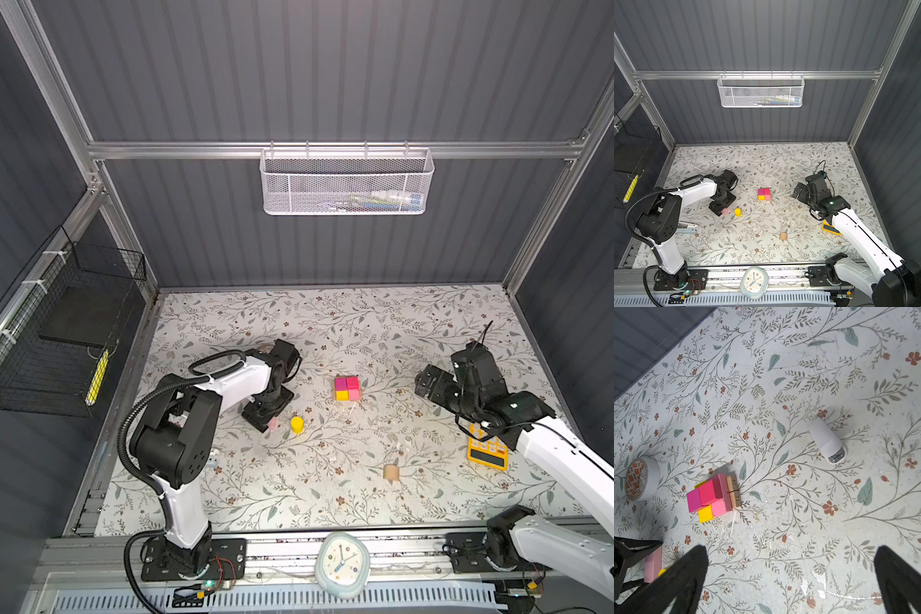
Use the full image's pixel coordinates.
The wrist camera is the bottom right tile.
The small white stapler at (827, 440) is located 5.1in from the end effector's fingertips.
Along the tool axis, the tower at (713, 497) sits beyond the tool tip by 5.7in.
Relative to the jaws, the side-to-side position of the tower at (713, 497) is 4.5in to the left.
